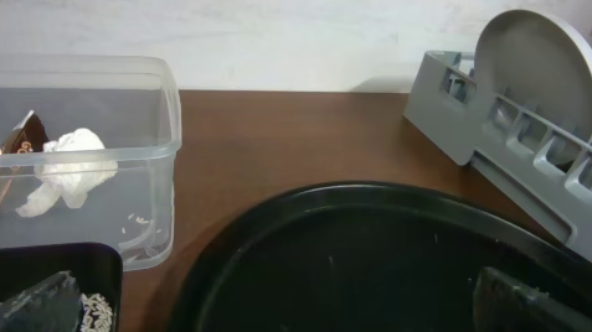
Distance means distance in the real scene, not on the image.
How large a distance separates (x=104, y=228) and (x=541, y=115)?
451 mm

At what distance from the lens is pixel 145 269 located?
315 mm

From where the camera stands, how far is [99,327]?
256 mm

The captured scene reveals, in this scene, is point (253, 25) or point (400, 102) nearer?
point (253, 25)

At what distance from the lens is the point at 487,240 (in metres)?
0.402

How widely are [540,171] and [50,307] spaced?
461 mm

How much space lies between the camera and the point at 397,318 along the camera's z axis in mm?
310

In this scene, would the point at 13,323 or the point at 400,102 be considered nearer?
the point at 13,323

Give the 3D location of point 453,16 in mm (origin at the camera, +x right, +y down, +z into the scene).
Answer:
(269, -256, 688)

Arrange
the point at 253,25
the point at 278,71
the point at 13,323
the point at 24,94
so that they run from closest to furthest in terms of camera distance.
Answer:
the point at 13,323 → the point at 24,94 → the point at 253,25 → the point at 278,71

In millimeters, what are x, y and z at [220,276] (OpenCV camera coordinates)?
(-59, 86, 313)

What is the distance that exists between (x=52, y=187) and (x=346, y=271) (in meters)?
0.229

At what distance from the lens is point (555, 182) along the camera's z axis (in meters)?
0.413

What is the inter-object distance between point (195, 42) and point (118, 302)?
0.425 metres

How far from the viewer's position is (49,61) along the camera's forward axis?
373mm

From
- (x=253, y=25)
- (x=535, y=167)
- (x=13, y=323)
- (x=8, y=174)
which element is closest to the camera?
(x=13, y=323)

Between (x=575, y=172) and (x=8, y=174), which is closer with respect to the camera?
(x=8, y=174)

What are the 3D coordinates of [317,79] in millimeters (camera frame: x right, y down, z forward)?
(35, -146, 678)

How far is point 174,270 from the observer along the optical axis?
1.049 feet

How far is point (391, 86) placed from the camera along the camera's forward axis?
72.8 cm

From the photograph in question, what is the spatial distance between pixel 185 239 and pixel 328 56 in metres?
0.423

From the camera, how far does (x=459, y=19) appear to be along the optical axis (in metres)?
0.694

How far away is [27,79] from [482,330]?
43.0 cm
